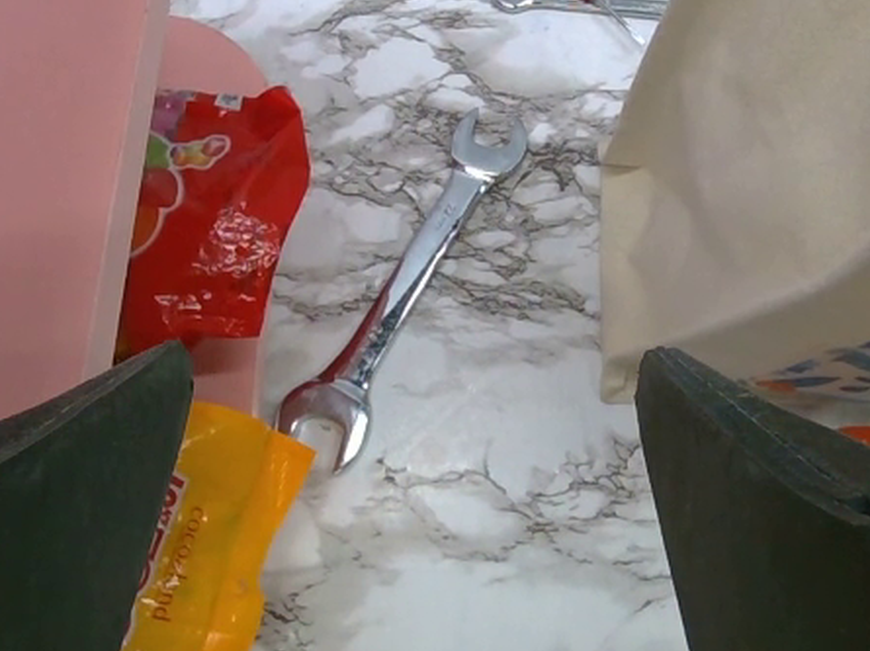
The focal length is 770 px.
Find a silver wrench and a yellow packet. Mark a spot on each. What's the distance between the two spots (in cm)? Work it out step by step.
Silver wrench: pixel (333, 399), depth ≈ 39.2 cm
Yellow packet: pixel (237, 481), depth ≈ 31.7 cm
Difference in the image plane ≈ 3.6 cm
Depth difference = 39.2 - 31.7 = 7.5 cm
Total distance = sqrt(difference in the image plane^2 + depth difference^2) = sqrt(3.6^2 + 7.5^2) = 8.3 cm
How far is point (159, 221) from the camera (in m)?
0.329
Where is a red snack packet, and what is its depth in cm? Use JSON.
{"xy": [223, 184], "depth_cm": 34.3}
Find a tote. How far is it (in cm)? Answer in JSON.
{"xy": [837, 214], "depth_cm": 21.0}
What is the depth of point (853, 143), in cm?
20.3
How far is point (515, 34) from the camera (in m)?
0.471
